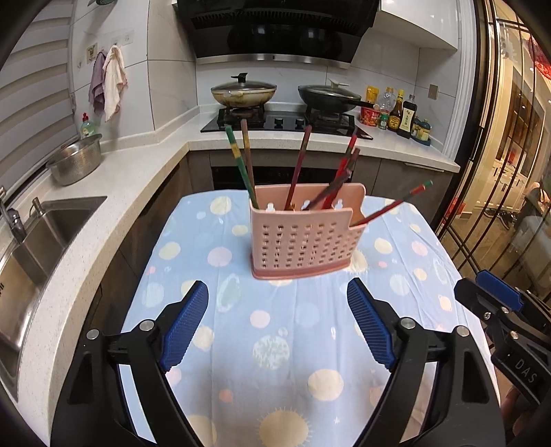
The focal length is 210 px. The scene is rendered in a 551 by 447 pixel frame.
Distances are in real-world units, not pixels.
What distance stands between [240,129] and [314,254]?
2.217ft

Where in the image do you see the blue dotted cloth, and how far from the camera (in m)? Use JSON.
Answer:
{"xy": [275, 343], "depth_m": 0.265}

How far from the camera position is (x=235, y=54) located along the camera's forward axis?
34.65 inches

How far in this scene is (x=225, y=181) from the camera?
85.7 cm

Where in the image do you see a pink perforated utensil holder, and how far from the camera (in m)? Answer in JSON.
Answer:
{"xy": [303, 238], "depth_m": 0.295}

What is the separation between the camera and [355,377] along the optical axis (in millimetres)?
223

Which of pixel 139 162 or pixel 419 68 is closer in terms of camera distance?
pixel 139 162

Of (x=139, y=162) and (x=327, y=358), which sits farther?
(x=139, y=162)

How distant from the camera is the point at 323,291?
33.6cm

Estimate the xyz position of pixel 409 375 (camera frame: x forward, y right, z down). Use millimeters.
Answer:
(44, 43, 48)

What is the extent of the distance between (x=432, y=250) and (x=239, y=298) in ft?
1.491

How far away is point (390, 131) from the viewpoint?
41.20 inches

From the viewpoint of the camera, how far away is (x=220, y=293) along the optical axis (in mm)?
322

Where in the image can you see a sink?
(41,233)

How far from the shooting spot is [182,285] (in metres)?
0.324

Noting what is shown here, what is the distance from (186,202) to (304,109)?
100.7 cm

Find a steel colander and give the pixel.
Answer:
(76, 161)

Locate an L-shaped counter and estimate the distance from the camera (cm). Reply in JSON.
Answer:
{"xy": [120, 179], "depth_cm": 49.1}

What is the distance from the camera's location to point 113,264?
341 mm

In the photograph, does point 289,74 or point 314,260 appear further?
point 289,74

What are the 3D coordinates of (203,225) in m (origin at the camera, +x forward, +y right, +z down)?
(0.444, -0.159, 0.004)

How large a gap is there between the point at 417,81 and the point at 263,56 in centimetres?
103.4
